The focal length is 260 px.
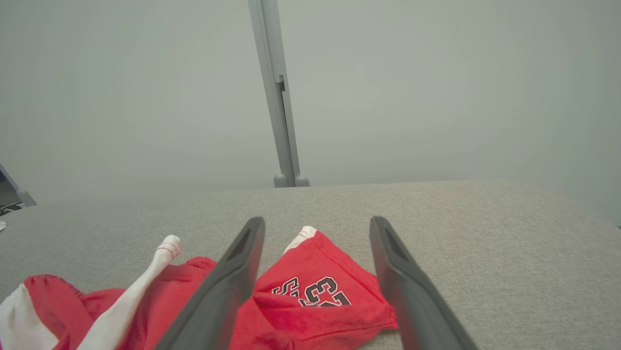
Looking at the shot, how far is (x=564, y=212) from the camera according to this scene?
1.053ft

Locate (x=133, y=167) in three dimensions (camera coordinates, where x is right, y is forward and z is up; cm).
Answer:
(-54.9, 80.9, 2.1)

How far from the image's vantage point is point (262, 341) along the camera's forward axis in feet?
0.48

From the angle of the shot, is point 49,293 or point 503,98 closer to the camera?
point 49,293

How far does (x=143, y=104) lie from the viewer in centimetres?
71.0

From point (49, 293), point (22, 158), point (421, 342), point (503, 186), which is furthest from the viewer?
point (22, 158)

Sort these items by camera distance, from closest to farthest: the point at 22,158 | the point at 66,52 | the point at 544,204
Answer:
the point at 544,204 < the point at 66,52 < the point at 22,158

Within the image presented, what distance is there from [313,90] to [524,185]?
45.6 cm

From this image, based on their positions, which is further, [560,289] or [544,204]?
[544,204]

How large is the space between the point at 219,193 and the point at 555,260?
1.517 ft

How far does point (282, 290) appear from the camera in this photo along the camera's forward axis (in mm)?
214

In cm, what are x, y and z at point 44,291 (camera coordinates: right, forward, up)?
(-20.9, 18.9, -9.0)

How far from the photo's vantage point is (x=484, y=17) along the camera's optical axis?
52.8 cm

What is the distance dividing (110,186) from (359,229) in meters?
0.90

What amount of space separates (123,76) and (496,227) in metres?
0.85

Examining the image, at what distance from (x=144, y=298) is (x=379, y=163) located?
2.022ft

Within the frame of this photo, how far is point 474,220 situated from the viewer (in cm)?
31.6

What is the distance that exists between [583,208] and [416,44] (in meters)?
0.42

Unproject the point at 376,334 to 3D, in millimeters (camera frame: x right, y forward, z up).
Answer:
(52, 195, -127)

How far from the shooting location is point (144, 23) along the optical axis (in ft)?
2.03

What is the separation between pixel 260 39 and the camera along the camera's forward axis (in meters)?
0.61

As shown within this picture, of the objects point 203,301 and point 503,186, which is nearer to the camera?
point 203,301

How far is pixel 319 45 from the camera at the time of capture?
59.0cm
